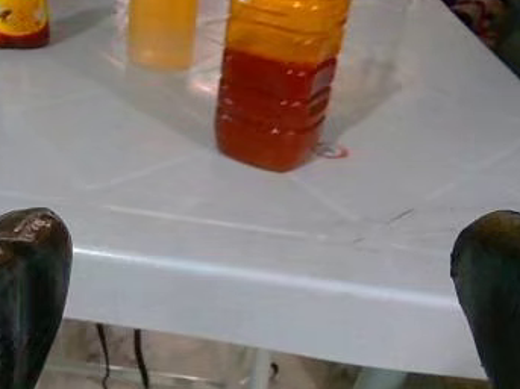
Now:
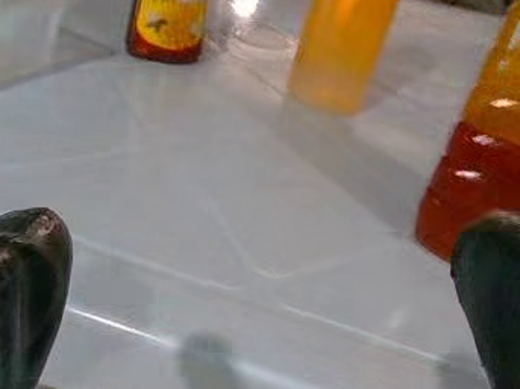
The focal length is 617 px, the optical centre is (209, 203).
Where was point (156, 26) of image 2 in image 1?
[3, 16]
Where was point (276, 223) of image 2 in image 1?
[101, 152]
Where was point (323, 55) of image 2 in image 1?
[150, 21]
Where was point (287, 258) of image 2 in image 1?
[106, 173]
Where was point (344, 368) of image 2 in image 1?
[139, 235]
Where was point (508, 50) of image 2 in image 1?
out of view
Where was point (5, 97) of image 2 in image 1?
out of view
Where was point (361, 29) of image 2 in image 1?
out of view
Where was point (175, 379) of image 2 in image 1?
hidden
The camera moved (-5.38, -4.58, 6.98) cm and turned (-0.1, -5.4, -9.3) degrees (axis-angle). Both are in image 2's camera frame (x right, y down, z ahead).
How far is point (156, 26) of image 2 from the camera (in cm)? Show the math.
Same point in image 1: (3, 16)
Lens distortion: small
Without the rotation = (3, 16) rotated by (0.1, 5.4, 9.3) degrees = (97, -6)
Disparity in x = 97 - 156 = -59 px
Pixels from centre = 97 - 209 = -112 px
Depth = (focal length × move right - pixels from centre × move ahead) / disparity = (617 × (-5.38) - (-112) × 6.98) / (-59) = (-3319.46 - (-781.76)) / (-59) = -2537.7 / (-59) = 43.0 cm
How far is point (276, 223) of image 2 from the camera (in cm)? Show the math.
Same point in image 1: (101, 152)
Lens distortion: small
Without the rotation = (101, 152) rotated by (0.1, 5.4, 9.3) degrees = (169, 140)
Disparity in x = 169 - 276 = -107 px
Pixels from centre = 169 - 209 = -40 px
Depth = (focal length × move right - pixels from centre × move ahead) / disparity = (617 × (-5.38) - (-40) × 6.98) / (-107) = (-3319.46 - (-279.2)) / (-107) = -3040.26 / (-107) = 28.4 cm
